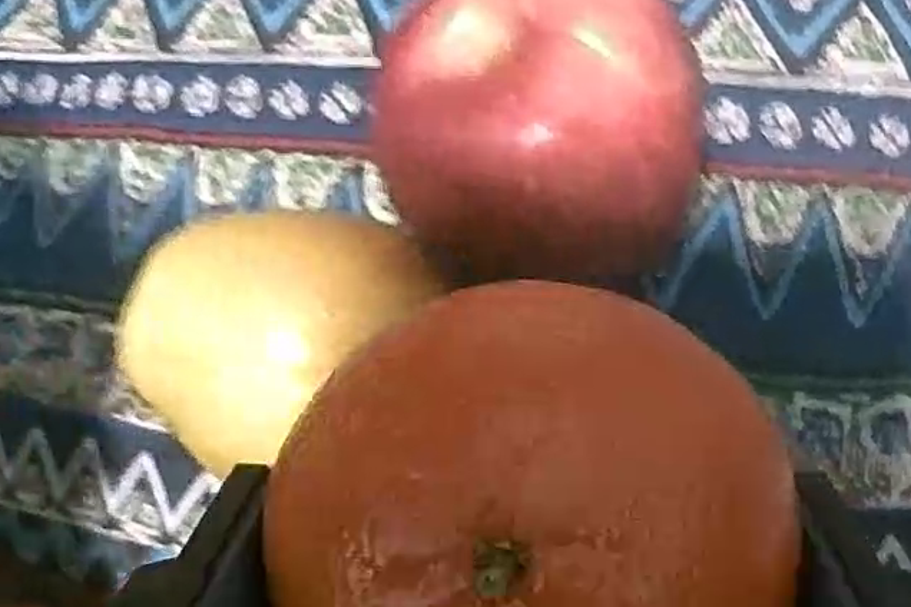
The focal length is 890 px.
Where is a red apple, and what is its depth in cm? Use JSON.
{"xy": [536, 95], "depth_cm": 15.7}
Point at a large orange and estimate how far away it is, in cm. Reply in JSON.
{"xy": [529, 534], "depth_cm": 8.2}
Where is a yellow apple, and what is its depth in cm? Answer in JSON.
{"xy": [242, 314], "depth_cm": 15.8}
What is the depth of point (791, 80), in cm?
21.7
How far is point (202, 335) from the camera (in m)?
0.159
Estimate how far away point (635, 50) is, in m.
0.158
